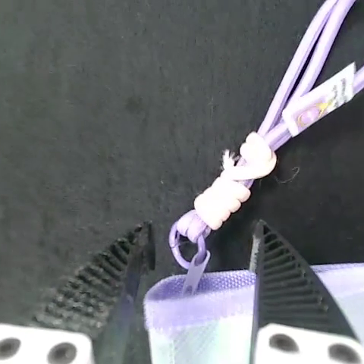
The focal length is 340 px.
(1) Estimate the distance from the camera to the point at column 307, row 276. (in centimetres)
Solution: Approx. 10.2 cm
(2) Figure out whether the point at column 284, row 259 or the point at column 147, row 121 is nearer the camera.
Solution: The point at column 284, row 259
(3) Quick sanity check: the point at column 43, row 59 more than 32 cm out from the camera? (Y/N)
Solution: N
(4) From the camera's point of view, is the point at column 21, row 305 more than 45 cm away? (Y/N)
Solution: N
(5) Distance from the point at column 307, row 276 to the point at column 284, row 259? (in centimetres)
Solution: Approx. 1.0 cm
